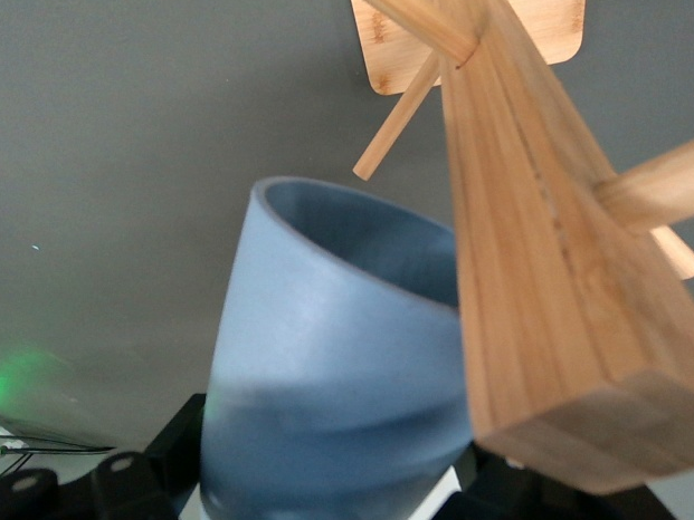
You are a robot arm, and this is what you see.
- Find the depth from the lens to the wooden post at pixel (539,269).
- Its depth is about 6.1cm.
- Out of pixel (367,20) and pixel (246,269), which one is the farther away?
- That's pixel (367,20).
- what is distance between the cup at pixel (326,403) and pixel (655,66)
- About 37.9cm apart.
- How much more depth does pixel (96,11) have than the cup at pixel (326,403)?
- Pixel (96,11) is 26.5cm farther back.
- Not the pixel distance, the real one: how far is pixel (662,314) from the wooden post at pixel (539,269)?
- About 1.5cm, straight-line.
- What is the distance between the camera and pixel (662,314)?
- The camera is 5.2cm from pixel (662,314).
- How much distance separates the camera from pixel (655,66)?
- About 32.2cm.
